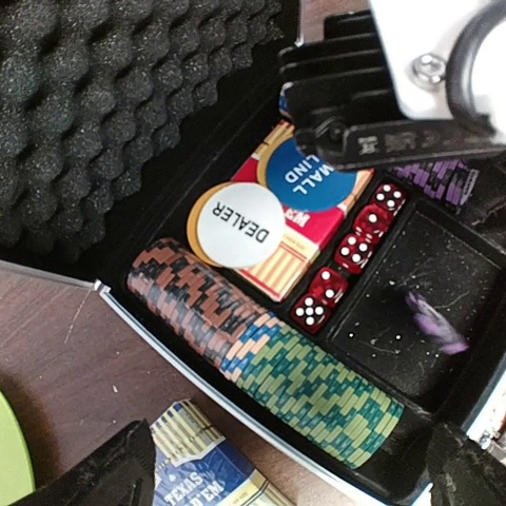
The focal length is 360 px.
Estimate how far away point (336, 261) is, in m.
0.189
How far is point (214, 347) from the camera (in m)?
0.158
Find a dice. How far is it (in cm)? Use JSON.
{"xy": [328, 287], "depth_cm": 18.4}
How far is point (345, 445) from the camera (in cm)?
13.8
